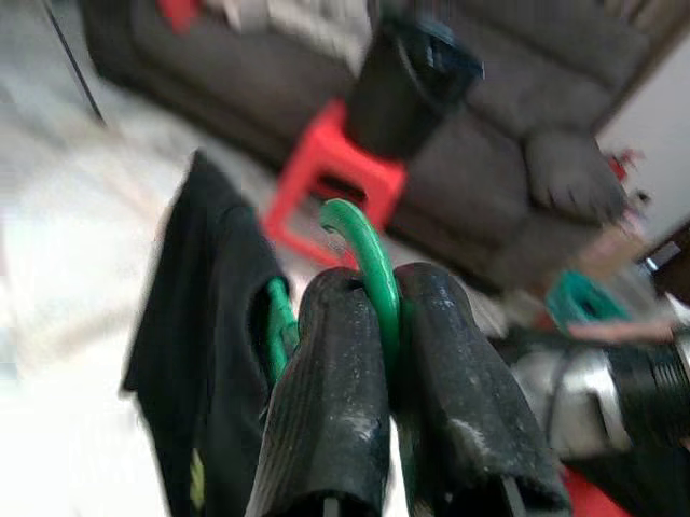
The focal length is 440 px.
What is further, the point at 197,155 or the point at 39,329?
the point at 39,329

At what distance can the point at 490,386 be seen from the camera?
6.1cm

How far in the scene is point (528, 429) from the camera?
2.37 inches

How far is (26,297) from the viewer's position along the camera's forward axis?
3.036 ft

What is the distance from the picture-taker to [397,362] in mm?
74

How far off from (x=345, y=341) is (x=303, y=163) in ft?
3.60

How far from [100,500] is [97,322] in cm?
35.8

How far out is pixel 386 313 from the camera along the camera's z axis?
0.08m

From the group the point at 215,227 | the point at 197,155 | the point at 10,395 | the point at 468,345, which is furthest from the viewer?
the point at 10,395

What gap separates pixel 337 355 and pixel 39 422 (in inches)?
38.48

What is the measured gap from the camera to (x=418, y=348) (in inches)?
2.61

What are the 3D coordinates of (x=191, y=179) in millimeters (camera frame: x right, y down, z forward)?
(-98, -48, 272)

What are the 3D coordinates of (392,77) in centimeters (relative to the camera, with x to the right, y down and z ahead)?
(9.2, -37.5, 91.2)

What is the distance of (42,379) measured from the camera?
84.6cm

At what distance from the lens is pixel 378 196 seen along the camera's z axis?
3.510ft

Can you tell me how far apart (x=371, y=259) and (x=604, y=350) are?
11.14 inches

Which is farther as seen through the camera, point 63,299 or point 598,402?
point 63,299

